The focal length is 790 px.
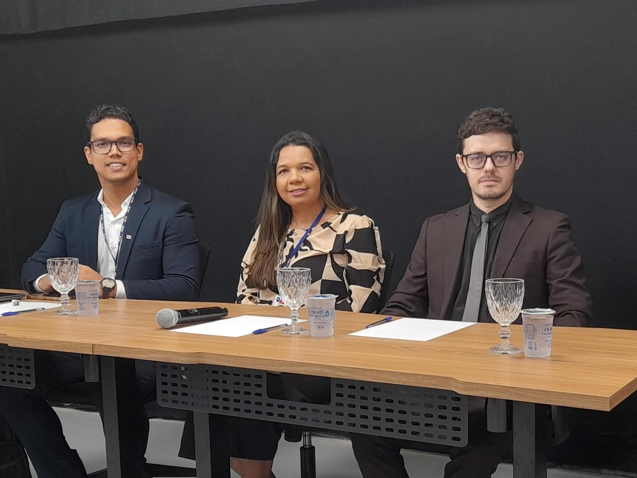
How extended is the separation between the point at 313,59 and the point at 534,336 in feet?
8.04

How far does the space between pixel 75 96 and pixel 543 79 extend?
2.57 meters

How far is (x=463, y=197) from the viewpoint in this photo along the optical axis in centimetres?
351

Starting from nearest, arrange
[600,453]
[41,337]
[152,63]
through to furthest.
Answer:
[41,337] < [600,453] < [152,63]

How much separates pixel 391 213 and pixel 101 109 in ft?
4.51

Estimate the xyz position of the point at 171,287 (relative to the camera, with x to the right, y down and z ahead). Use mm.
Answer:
(-569, 189, 3069)

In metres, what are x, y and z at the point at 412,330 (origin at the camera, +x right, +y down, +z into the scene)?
(0.24, 0.23, 2.00)

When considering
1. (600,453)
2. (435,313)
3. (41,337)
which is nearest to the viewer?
(41,337)

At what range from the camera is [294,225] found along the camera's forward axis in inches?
117

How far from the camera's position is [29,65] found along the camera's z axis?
455cm

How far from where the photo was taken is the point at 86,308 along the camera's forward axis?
8.03ft

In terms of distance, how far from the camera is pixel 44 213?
459cm

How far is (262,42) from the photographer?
3.93 m

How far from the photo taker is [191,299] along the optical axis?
313cm

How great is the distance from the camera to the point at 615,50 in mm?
3144

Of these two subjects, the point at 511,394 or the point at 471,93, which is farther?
the point at 471,93

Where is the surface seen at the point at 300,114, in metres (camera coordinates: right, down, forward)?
(-0.09, -0.61, 3.86)

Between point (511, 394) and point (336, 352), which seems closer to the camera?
point (511, 394)

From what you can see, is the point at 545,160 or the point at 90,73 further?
the point at 90,73

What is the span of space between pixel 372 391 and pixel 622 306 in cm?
187

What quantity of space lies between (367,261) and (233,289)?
1.51 m

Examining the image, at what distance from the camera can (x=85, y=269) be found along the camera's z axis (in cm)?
282

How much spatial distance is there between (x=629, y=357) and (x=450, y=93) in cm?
204
